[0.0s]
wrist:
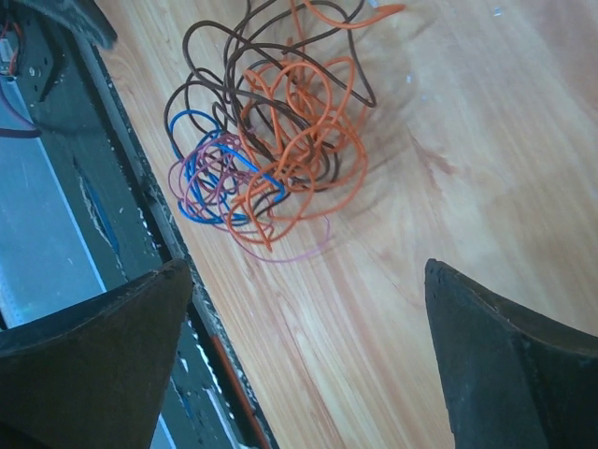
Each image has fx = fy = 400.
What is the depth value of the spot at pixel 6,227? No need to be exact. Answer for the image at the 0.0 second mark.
Roughly 0.58 m.

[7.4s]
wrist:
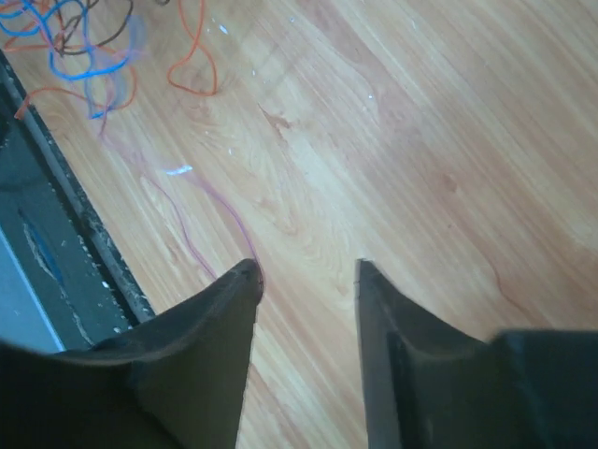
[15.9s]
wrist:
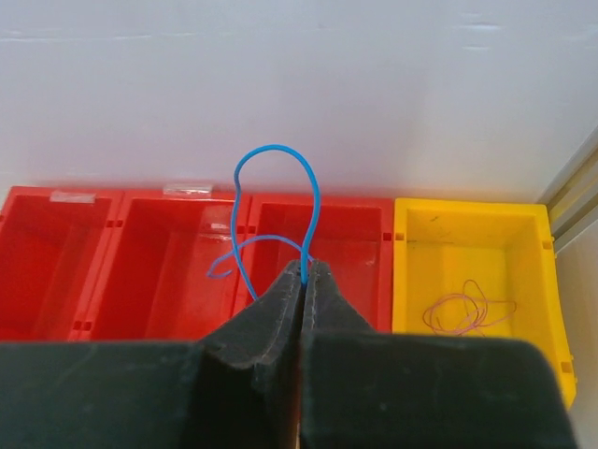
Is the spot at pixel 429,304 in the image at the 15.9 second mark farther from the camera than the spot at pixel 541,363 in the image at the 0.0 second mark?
Yep.

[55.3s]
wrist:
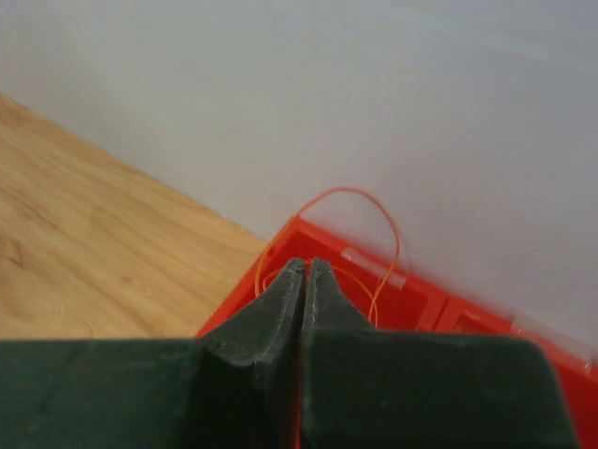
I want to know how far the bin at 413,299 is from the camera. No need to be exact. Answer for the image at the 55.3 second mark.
Roughly 0.25 m.

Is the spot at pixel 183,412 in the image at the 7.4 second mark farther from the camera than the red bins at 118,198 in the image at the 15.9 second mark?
Nope.

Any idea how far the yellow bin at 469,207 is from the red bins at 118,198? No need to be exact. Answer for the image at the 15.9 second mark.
Roughly 0.31 m.

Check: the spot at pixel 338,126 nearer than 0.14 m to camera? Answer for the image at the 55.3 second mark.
Nope.

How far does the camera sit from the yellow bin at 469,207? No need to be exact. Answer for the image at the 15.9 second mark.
Roughly 0.32 m.

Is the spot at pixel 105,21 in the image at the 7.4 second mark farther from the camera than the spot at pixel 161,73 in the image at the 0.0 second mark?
Yep.

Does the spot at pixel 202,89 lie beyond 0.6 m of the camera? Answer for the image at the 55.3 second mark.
Nope.

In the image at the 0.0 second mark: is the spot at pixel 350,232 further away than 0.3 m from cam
Nope.

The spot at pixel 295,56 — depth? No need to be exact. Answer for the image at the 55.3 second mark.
Roughly 0.20 m.

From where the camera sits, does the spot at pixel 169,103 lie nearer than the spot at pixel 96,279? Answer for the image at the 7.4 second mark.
Yep.

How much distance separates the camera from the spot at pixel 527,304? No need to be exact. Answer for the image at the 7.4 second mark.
Roughly 0.19 m.

